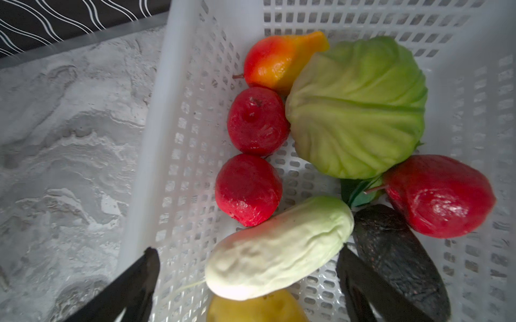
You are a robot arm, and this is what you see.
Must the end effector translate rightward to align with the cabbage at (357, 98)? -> yes
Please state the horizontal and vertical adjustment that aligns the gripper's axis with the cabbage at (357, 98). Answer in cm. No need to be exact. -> right: 7 centimeters, then up: 7 centimeters
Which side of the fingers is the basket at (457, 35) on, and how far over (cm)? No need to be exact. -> right: 17 centimeters
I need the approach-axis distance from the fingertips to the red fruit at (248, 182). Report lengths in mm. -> 58 millimeters
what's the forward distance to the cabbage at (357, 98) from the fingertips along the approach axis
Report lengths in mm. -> 50 millimeters
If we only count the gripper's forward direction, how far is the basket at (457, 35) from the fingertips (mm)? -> 111 millimeters
